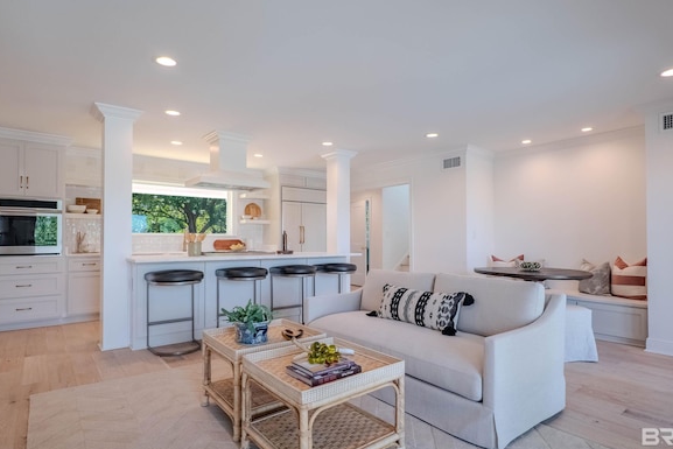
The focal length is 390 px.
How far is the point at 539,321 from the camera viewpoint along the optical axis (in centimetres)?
235

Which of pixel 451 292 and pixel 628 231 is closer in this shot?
pixel 451 292

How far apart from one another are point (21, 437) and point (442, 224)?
5.14 metres

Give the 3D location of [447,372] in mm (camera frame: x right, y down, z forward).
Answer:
(637, 850, 2180)

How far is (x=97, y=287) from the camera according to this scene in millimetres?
5306

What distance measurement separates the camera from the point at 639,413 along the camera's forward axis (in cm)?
243

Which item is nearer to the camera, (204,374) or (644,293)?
(204,374)

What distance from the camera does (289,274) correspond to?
15.0ft

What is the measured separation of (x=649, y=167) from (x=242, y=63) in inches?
158

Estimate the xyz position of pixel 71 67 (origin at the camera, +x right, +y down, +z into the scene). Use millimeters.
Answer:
(-2013, -1197, 3007)

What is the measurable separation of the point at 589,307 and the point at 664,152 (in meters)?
1.77

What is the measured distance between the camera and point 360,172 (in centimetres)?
745

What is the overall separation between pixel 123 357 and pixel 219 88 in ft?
8.68

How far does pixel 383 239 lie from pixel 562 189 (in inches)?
142

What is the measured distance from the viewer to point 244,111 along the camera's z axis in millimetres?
4049

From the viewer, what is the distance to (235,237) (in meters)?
7.25

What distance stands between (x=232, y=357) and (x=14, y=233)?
14.1ft

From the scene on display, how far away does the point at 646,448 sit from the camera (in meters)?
2.03

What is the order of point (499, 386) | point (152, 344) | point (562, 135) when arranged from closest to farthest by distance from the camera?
point (499, 386), point (152, 344), point (562, 135)

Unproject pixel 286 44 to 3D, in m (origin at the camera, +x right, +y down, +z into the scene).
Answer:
(-0.34, -1.22, 2.65)

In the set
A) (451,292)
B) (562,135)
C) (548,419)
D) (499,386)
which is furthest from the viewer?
(562,135)

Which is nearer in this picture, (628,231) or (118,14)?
(118,14)

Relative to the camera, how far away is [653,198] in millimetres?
3760
